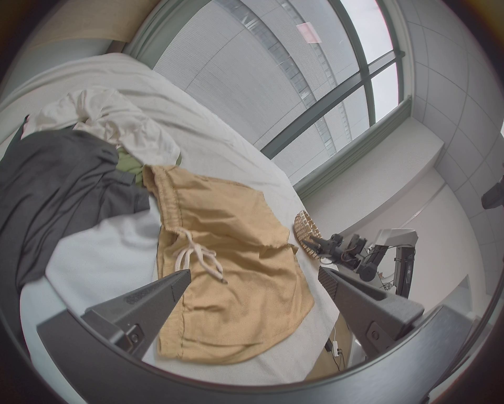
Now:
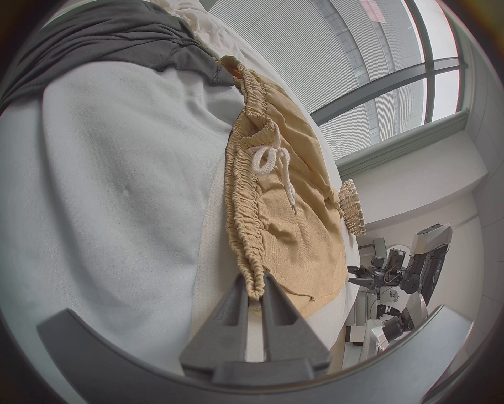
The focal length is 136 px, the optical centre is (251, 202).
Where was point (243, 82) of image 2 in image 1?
[159, 198]
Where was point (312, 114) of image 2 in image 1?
[265, 148]
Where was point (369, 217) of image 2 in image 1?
[341, 226]
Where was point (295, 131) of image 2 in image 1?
[211, 221]
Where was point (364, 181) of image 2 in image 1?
[327, 195]
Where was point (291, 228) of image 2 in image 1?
[217, 300]
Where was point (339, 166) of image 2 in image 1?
[300, 189]
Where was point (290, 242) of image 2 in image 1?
[219, 309]
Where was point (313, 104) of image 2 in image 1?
[263, 140]
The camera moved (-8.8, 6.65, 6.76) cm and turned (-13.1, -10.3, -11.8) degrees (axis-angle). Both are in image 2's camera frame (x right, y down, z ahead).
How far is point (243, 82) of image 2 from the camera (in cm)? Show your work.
Match in image 1: (159, 198)
Lens distortion: too large to triangulate
Depth by eye ≈ 12.9 cm
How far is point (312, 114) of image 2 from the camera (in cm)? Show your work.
Match in image 1: (265, 148)
Lens distortion: too large to triangulate
Depth by eye ≈ 120.9 cm
